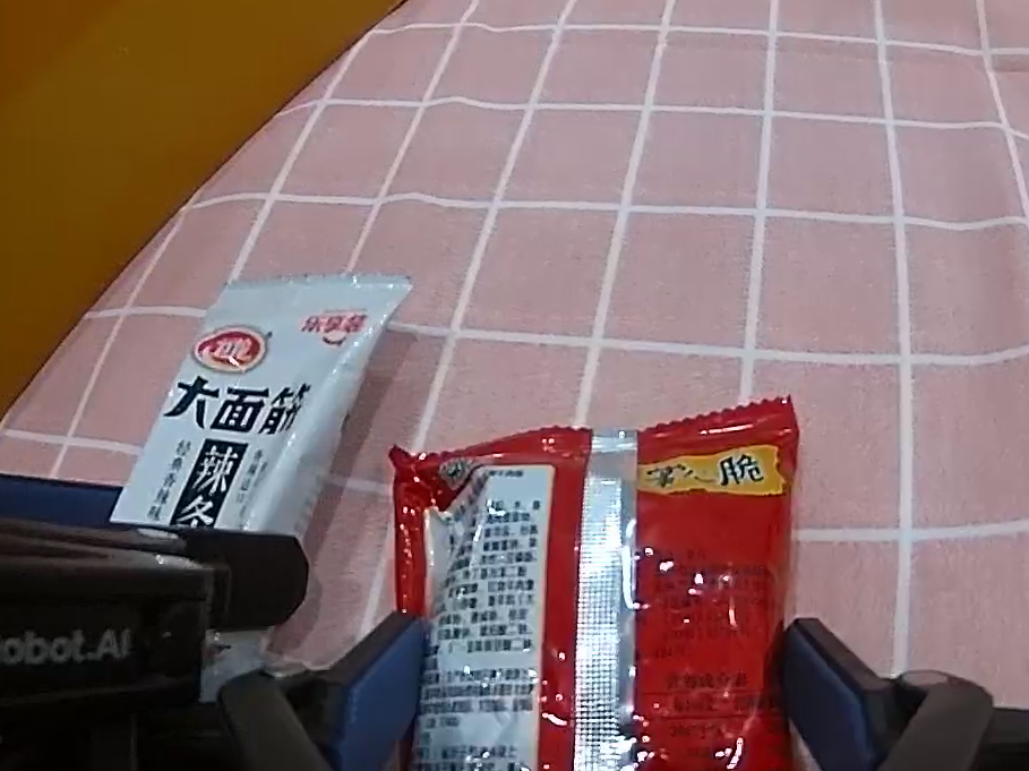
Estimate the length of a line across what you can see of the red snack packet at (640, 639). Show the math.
Actual span: about 5.4 cm
Endpoints: (430, 649), (779, 634)
Apparent span = sqrt((779 - 430)^2 + (649 - 634)^2) = 349 px
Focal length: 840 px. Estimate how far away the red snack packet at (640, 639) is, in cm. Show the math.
Distance = focal length * actual span / apparent span = 840 * 5.4 / 349 = 13.0 cm
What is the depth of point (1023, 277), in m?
0.201
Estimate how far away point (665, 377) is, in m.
0.202
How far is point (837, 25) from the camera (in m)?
0.264
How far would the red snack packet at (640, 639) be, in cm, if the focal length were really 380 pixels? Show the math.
Distance = focal length * actual span / apparent span = 380 * 5.4 / 349 = 5.9 cm
